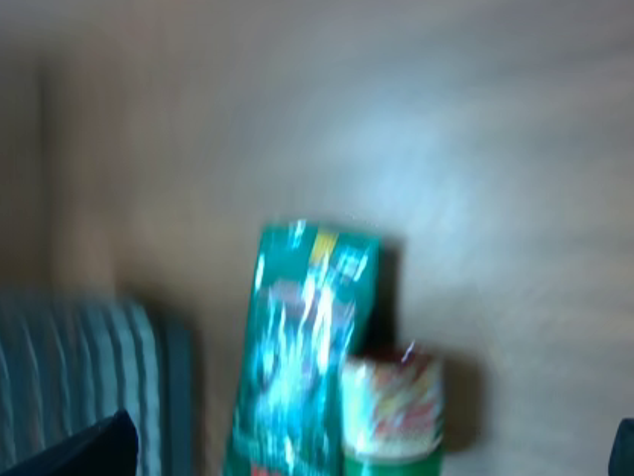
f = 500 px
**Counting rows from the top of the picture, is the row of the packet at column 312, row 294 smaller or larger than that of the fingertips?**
Smaller

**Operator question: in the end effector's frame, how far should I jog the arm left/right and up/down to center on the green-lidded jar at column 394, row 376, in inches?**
Right: 0.5 inches; down: 4.7 inches

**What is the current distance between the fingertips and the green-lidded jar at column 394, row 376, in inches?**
Around 8.3 inches

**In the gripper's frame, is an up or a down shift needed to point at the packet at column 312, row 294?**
Down

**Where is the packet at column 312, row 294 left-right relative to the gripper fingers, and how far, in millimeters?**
Left: 49 millimeters

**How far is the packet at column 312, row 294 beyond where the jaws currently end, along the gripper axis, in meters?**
Around 0.264 meters

